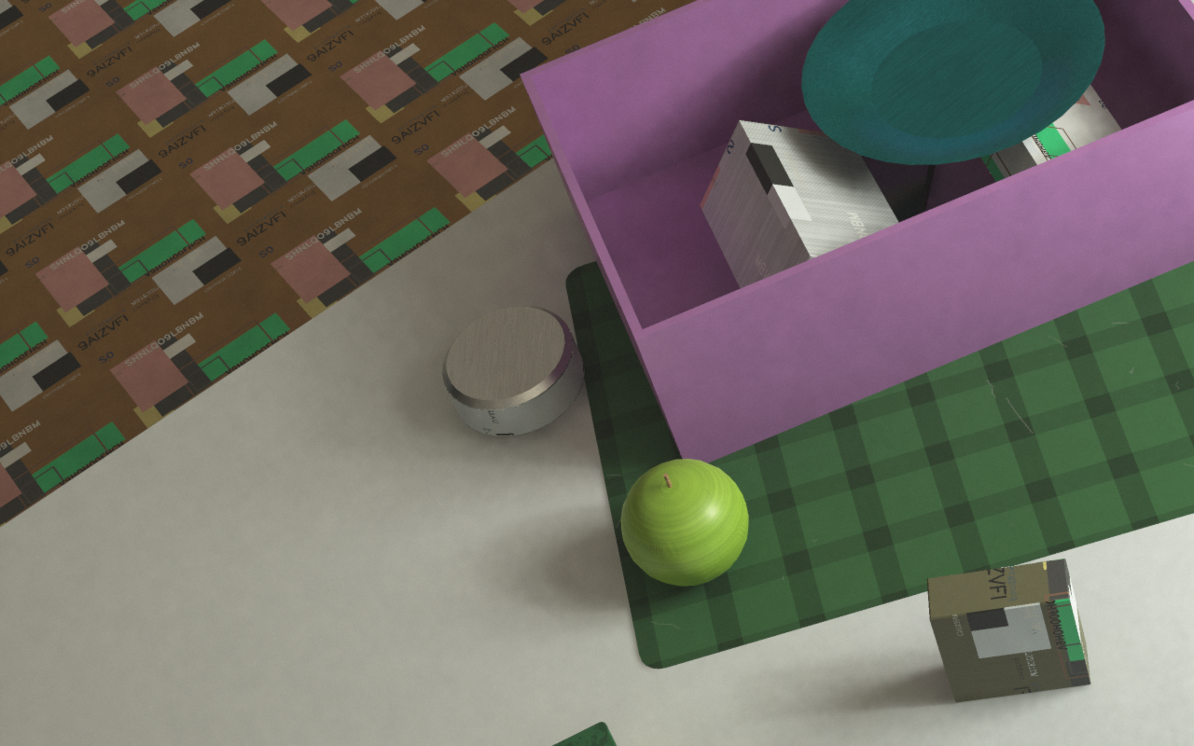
distant one of the plate @ (949, 75), the box @ (1008, 630) = plate
the box @ (1008, 630)–the plate @ (949, 75) distance (m) = 0.40
spatial distance the spot at pixel (1156, 191) to the spot at pixel (923, 360) (m) = 0.17
the spot at pixel (923, 360)/the spot at pixel (20, 242) farther from lens = spot at pixel (20, 242)
camera range to the spot at pixel (769, 90) (m) = 1.76
the spot at pixel (1058, 31) distance to camera (m) = 1.64
